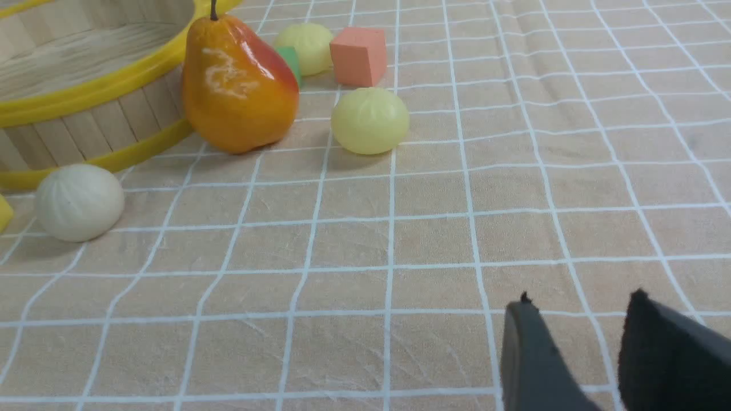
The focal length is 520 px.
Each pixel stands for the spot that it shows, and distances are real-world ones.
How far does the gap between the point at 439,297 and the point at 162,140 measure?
26.2 cm

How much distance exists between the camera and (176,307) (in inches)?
11.64

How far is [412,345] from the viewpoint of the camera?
0.855ft

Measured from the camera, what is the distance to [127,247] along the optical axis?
1.103 ft

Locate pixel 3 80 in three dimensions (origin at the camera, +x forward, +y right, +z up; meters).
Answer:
(0.449, -0.325, 0.117)

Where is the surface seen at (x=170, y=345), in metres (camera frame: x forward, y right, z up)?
(0.277, -0.110, -0.069)

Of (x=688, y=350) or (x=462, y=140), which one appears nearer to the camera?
(x=688, y=350)

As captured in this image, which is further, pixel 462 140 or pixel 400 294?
pixel 462 140

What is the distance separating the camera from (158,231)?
345mm

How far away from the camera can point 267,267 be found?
31.0cm

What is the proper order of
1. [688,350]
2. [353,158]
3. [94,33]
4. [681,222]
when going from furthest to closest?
[94,33] > [353,158] > [681,222] > [688,350]

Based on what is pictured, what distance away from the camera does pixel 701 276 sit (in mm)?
270

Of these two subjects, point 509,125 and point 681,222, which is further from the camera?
point 509,125

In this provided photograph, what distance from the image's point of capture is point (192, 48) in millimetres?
345

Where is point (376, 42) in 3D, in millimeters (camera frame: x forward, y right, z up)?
(426, -1, 142)

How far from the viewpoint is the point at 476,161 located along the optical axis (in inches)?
14.22

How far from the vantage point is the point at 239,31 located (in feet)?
1.14

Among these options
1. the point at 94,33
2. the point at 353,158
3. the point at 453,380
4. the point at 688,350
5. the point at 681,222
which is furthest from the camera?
the point at 94,33

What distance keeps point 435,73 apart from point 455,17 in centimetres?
11.6

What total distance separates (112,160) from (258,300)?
190 millimetres

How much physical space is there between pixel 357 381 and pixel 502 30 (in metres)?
0.39

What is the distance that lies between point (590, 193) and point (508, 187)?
50 millimetres

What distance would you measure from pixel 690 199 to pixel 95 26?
0.53 metres
